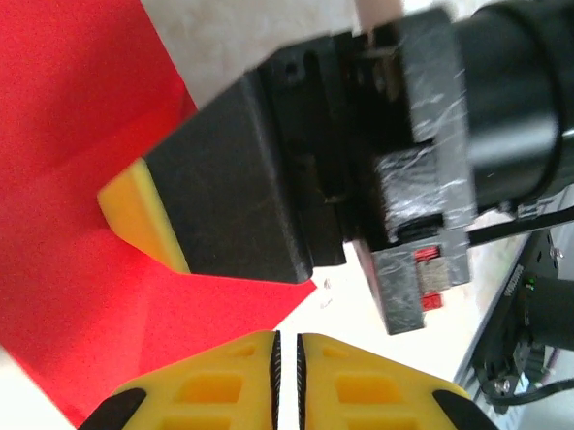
<question>Tell me the distance between the camera and pixel (188, 338). Tell me briefly.</question>
<answer>Somewhere near 151 mm.</answer>
<question>In terms of depth, which comes first from the camera: pixel (205, 36) or pixel (491, 127)? Answer in a sentence.</question>
<answer>Pretty sure it's pixel (491, 127).</answer>
<question>Distance of pixel (13, 143) from the lens? Tell me briefly.</question>
<answer>Close to 115 mm.</answer>
<question>From where this photo was taken, how far away is pixel (205, 172)? Answer in a sentence.</question>
<answer>That's 98 mm.</answer>
<question>Need depth of pixel (306, 193) from the camera. Tell me briefly.</question>
<answer>Somewhere near 104 mm.</answer>
